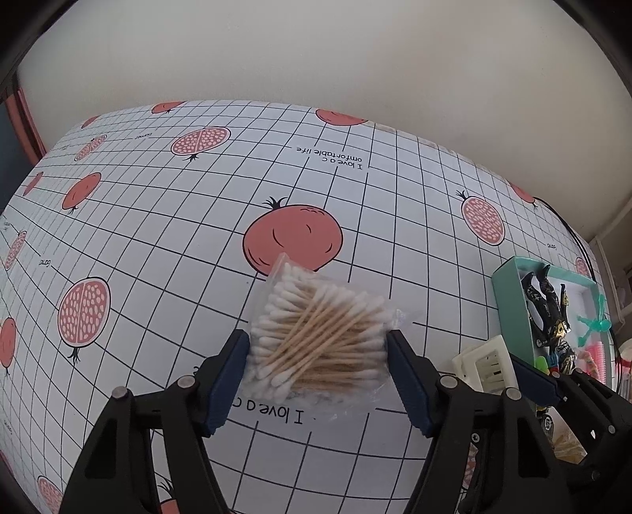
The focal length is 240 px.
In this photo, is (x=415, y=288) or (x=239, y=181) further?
(x=239, y=181)

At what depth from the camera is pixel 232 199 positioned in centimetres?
18.5

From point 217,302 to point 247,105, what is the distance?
0.287 m

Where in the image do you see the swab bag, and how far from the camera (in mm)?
(320,336), 115 mm

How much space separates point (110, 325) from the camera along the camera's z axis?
0.407ft

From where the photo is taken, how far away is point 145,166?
203 mm

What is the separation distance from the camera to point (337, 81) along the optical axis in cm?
29.2

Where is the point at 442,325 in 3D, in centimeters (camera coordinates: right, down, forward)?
(8.9, 3.7, 14.9)

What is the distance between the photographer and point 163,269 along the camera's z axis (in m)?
0.150

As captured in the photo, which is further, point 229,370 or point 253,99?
point 253,99

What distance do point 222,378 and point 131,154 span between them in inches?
12.07

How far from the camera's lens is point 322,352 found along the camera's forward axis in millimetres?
111

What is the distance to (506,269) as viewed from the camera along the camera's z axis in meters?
0.151

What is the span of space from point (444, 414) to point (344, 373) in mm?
54

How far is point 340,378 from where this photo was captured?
0.106 m

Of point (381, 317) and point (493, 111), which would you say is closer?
point (381, 317)

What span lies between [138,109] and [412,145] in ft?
1.571

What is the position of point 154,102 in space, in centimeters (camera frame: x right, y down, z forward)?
(-35.7, -37.6, 35.1)
